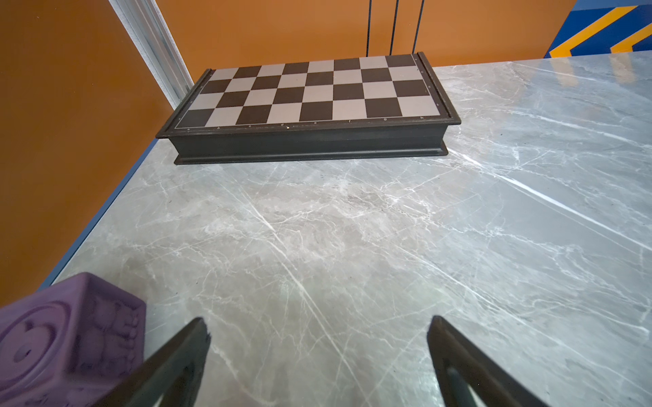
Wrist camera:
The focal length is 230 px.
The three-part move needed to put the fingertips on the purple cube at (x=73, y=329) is 0.129 m left, 0.024 m down and 0.016 m forward.
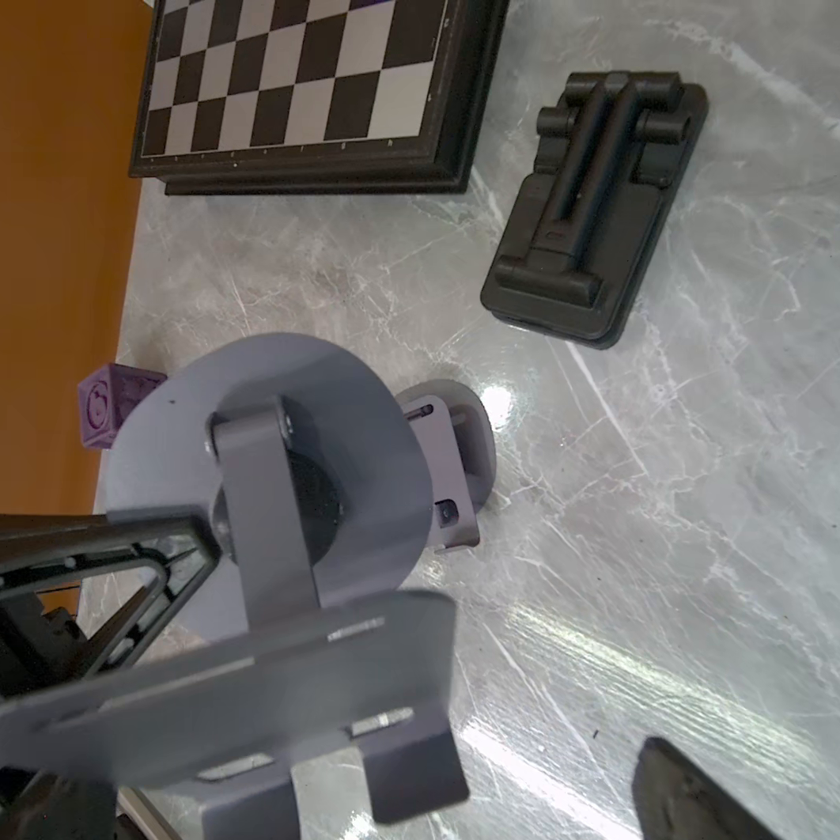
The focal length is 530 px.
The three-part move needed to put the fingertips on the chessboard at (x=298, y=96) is 0.053 m left, 0.132 m up and 0.348 m forward.
